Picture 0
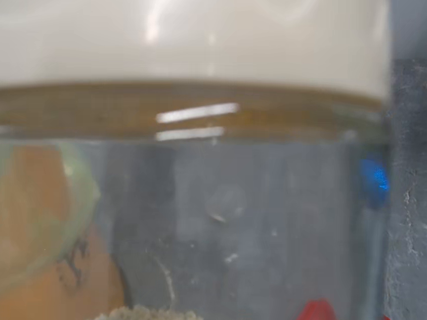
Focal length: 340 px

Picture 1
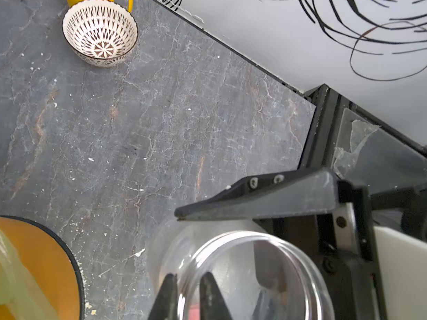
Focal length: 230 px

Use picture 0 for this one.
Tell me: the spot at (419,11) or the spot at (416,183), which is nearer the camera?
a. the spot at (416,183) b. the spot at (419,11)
a
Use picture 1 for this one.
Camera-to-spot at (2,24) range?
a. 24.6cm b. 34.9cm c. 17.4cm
b
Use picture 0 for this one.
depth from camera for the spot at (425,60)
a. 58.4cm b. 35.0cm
a
